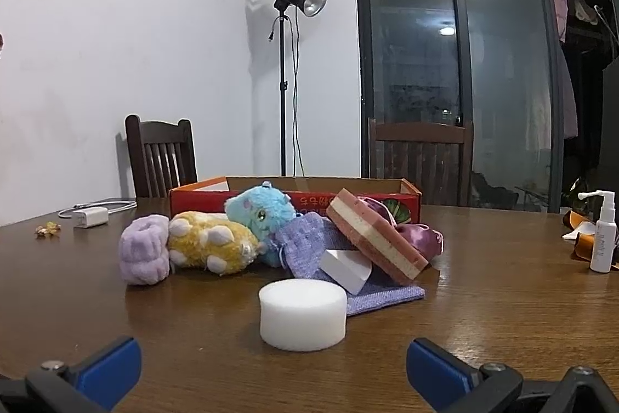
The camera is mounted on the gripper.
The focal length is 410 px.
Q: If a detector's box slid from the striped sponge @ (x=376, y=238) onto the light blue plush @ (x=263, y=209) by mistake, did it slide right or left?
A: left
Q: Should a gripper that must stay clear of the light blue plush @ (x=263, y=209) avoid moving left from the striped sponge @ (x=376, y=238), as seen by the camera?
A: yes
Q: Would the red cardboard box @ (x=190, y=199) have to move rightward in the picture to reach its centre?
A: yes
Q: Laying a cloth over one half of the frame, left or right, which half leaves the part of the red cardboard box @ (x=190, y=199) covered?
A: left
